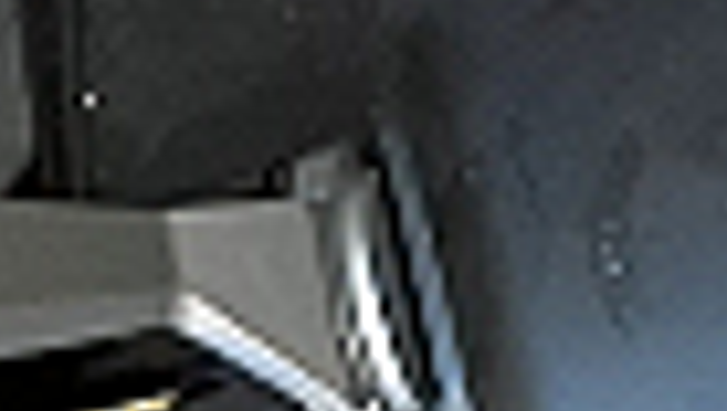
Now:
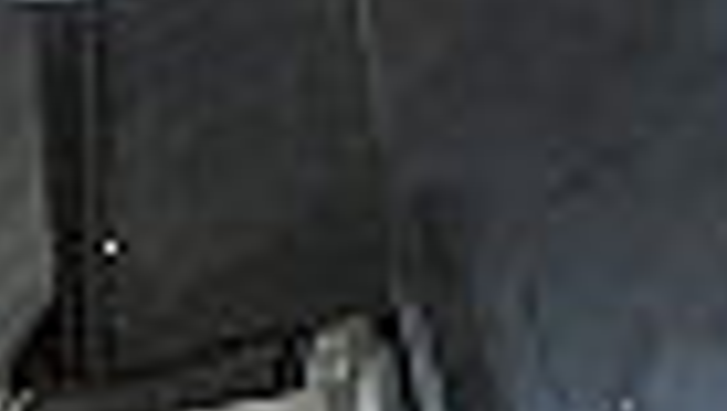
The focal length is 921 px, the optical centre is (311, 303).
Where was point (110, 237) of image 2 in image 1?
[89, 89]
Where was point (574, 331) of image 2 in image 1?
[557, 154]
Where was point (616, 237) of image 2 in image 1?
[600, 56]
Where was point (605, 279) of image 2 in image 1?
[589, 100]
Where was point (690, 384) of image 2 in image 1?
[673, 201]
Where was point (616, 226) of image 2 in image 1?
[600, 46]
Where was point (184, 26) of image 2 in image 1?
out of view
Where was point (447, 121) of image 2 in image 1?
out of view
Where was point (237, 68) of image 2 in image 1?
out of view
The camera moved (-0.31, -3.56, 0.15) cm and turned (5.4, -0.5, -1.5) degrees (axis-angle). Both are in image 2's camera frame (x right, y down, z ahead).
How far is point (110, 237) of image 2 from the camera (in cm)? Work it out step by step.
In image 1: (89, 89)
Lens distortion: small
Without the rotation = (89, 89) rotated by (-5.4, 0.5, 1.5) degrees = (106, 174)
Disparity in y = 174 - 237 = -63 px
Pixels from centre = 174 - 303 = -129 px
Depth = (focal length · move down - pixels from centre · move ahead) / disparity = (921 · (-3.56) - (-129) · 0.15) / (-63) = (-3278.76 - (-19.35)) / (-63) = -3259.41 / (-63) = 51.7 cm
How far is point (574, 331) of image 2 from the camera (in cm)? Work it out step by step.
In image 1: (557, 154)
Lens distortion: small
Without the rotation = (557, 154) rotated by (-5.4, 0.5, 1.5) degrees = (566, 248)
Disparity in y = 248 - 331 = -83 px
Pixels from centre = 248 - 303 = -55 px
Depth = (focal length · move down - pixels from centre · move ahead) / disparity = (921 · (-3.56) - (-55) · 0.15) / (-83) = (-3278.76 - (-8.25)) / (-83) = -3270.51 / (-83) = 39.4 cm
